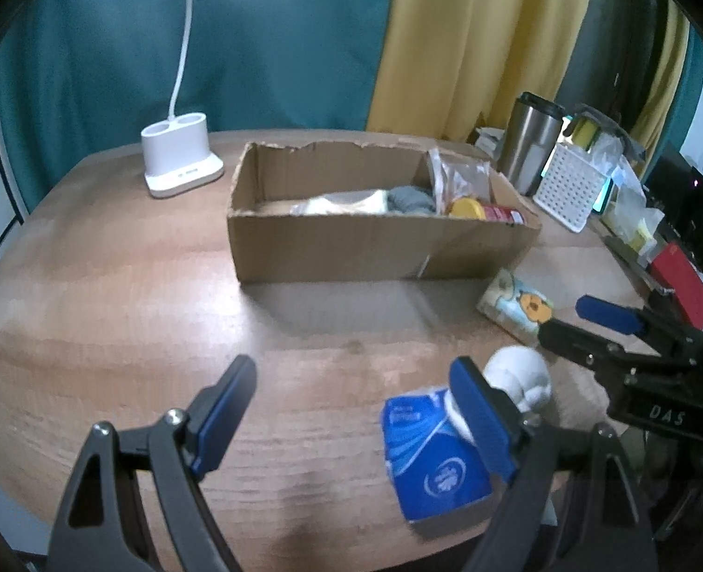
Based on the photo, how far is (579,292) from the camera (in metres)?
0.26

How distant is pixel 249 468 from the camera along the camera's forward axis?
0.407 feet

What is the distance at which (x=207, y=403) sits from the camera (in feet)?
0.25

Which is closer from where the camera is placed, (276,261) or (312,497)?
(312,497)

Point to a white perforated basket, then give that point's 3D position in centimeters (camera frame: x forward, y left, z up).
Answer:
(569, 189), at (32.1, -33.2, 14.6)

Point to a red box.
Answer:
[683, 282]

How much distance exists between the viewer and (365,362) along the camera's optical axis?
0.18 meters

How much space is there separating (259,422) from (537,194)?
1.582 feet

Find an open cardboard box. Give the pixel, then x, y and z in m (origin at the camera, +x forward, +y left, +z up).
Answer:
[381,250], at (0.197, -0.021, 0.025)

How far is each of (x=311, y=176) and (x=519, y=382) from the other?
0.25 meters

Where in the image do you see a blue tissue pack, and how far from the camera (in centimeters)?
(434, 455), 12.5 centimeters

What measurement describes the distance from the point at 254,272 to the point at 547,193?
17.10 inches

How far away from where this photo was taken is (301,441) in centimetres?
14.0

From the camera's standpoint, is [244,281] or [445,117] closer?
[244,281]

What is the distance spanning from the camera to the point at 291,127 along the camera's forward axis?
0.46 metres

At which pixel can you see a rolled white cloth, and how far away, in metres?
(523, 373), 0.145 metres

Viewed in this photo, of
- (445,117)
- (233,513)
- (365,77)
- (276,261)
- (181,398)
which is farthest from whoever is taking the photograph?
(445,117)

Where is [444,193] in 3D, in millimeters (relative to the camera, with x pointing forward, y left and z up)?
(250, -88, 87)

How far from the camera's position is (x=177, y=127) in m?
0.26

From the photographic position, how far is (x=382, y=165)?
268mm

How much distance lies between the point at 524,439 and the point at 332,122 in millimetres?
543

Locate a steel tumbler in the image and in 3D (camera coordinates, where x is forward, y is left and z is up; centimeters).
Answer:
(532, 142), at (33.0, -27.5, 21.7)

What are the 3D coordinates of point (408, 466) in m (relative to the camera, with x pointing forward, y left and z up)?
(0.122, -0.029, -0.091)
